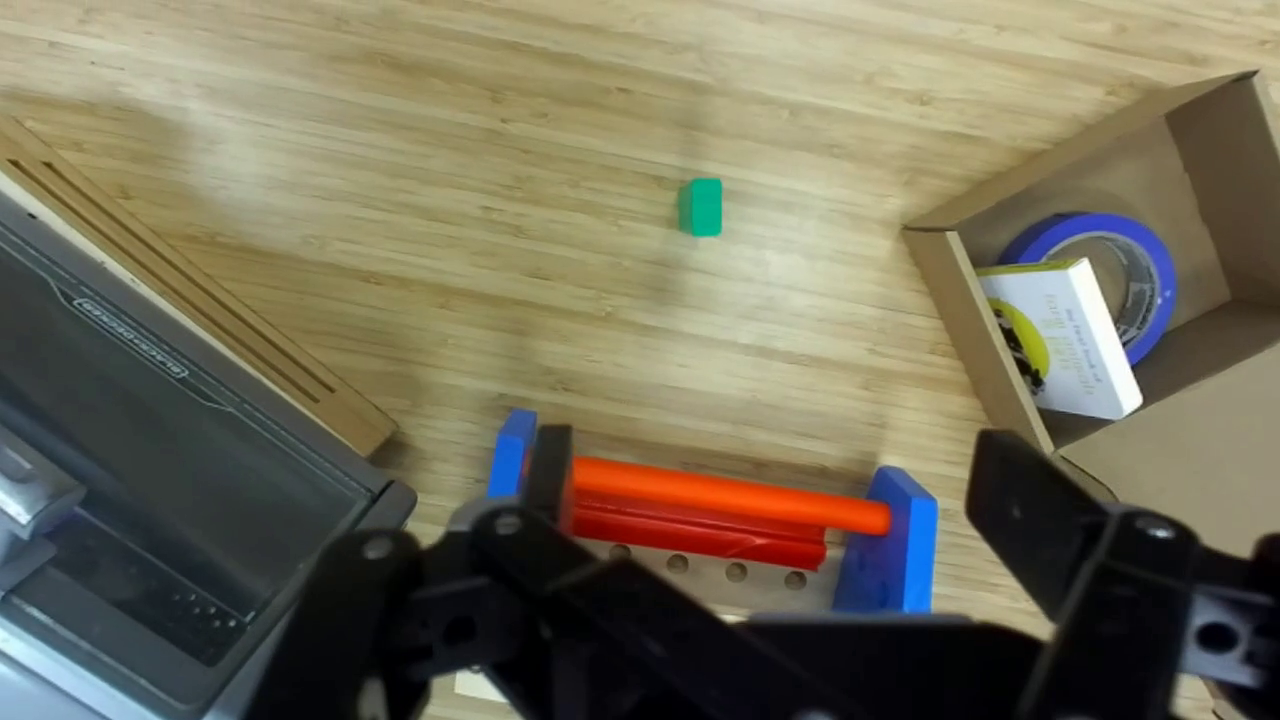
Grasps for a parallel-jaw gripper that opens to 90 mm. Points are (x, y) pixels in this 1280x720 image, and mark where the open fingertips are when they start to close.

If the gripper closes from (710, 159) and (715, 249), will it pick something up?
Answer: Yes

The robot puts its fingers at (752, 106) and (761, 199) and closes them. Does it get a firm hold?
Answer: No

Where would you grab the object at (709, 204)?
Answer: [[667, 207], [735, 205]]

